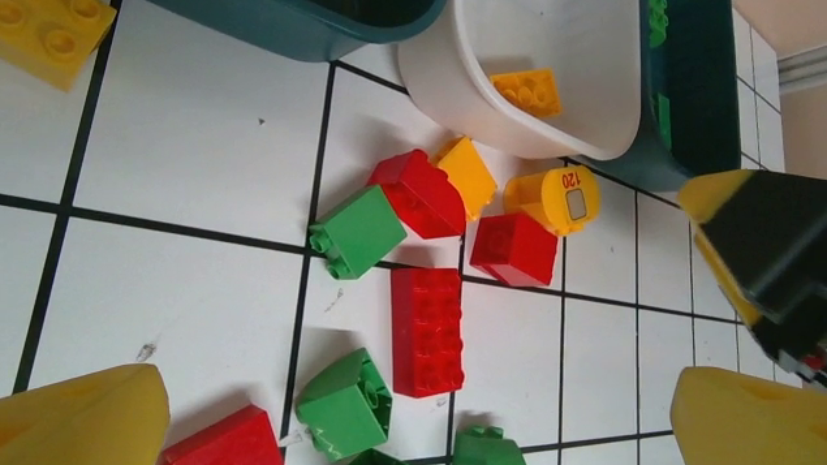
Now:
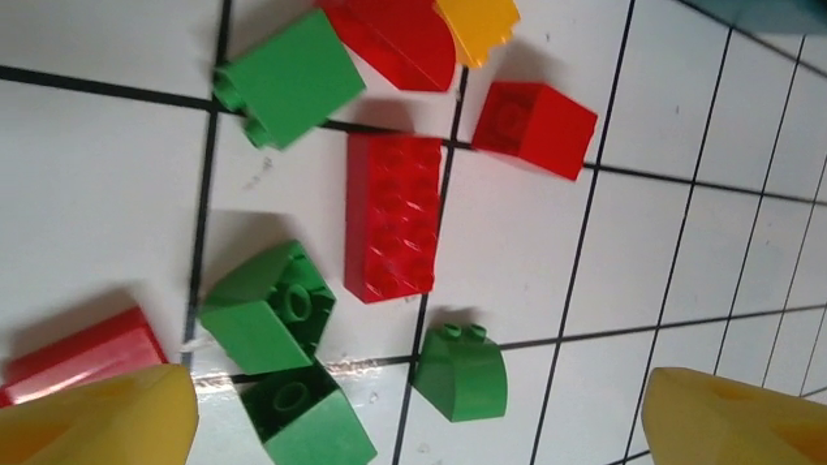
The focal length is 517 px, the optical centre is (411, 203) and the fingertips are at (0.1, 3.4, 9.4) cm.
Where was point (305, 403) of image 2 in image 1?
out of view
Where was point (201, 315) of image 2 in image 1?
[297, 411]
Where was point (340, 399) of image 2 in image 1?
out of view
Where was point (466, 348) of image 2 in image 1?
[492, 443]
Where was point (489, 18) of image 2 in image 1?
[478, 188]
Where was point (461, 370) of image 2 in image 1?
[491, 460]
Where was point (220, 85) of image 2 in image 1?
[317, 234]
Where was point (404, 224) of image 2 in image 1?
[438, 333]
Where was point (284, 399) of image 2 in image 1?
out of view
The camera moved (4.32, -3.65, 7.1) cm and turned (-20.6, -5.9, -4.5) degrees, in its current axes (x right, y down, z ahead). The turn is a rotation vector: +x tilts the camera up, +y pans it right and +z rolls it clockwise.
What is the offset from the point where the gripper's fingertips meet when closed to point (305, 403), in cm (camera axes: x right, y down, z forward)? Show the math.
Same point in image 1: out of view, so can't triangulate
Estimated depth ≈ 18.3 cm
Right of the camera = (x - centre x) × depth / focal length = (305 - 411) × 18.3 / 517 = -3.8 cm
Down from the camera = (y - centre y) × depth / focal length = (403 - 203) × 18.3 / 517 = 7.1 cm
Offset = (right, down, depth) - fingertips = (-3.8, 7.1, 18.3) - (0.1, 3.4, 9.4) = (-3.9, 3.7, 8.9) cm
Between the fingers? no
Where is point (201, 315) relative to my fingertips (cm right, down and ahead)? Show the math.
Same point in image 1: (297, 411)
Lens distortion: small
With the camera's turn undone = (297, 411) rotated by (20.6, 5.9, 4.5) degrees = (351, 207)
Parallax in x = 351 - 201 = 150 px
Pixels from centre = 351 - 411 = -60 px
Depth = (focal length × move right - pixels from centre × move ahead) / parallax = (517 × 4.32 - (-60) × 7.1) / 150 = (2233.44 - (-426)) / 150 = 2659.44 / 150 = 17.7 cm
Right of the camera = (x - centre x) × depth / focal length = (201 - 411) × 17.7 / 517 = -7.2 cm
Down from the camera = (y - centre y) × depth / focal length = (315 - 203) × 17.7 / 517 = 3.8 cm
Offset = (right, down, depth) - fingertips = (-7.2, 3.8, 17.7) - (0.1, 3.4, 9.4) = (-7.3, 0.4, 8.3) cm
Between the fingers? no
